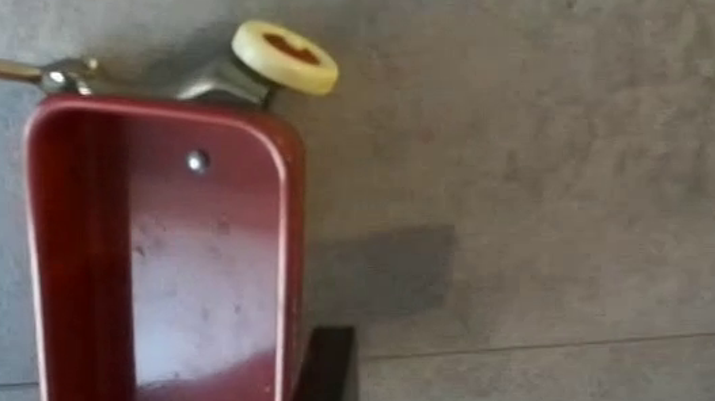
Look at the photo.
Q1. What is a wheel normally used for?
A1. Allowing an object to roll

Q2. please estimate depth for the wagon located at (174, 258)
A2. 20.2 centimetres

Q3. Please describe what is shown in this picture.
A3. A small red toy wagon with a pale yellow wheel is seen from above on a grey tiled floor.

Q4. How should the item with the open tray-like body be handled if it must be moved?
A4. It should be gripped gently by its rim or pulled slowly by its handle so that it does not tip over.

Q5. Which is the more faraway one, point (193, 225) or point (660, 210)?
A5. point (660, 210)

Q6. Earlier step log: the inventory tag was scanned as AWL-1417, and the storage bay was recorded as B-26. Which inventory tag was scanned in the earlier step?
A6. The inventory tag scanned was AWL-1417.

